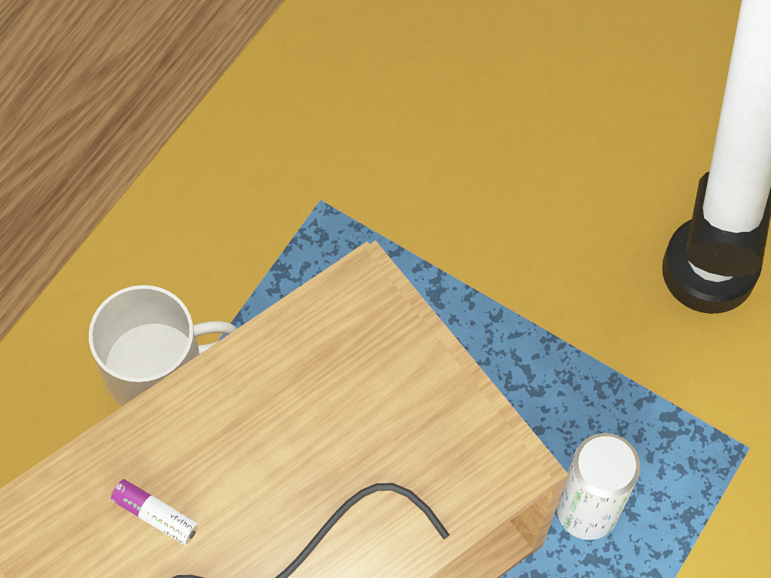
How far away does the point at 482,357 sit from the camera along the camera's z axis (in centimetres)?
151.0

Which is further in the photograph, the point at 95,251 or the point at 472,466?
the point at 95,251

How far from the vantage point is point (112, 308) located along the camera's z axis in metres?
1.454

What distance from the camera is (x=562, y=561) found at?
1.437 metres

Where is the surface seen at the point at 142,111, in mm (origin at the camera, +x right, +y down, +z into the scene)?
(-375, -275, 2619)

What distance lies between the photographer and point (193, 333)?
1436 mm

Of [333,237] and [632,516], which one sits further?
[333,237]

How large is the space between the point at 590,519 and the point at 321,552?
0.264 m

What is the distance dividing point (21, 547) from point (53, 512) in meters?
0.033

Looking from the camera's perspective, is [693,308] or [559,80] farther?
[559,80]

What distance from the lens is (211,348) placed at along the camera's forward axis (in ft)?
4.241

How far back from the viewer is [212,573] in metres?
1.223

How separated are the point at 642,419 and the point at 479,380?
260 millimetres

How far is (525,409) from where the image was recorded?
1491 mm

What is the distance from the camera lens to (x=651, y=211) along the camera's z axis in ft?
5.149

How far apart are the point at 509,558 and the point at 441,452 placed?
8.08 inches

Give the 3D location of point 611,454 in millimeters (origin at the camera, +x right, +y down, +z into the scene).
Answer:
(177, 130, 1335)

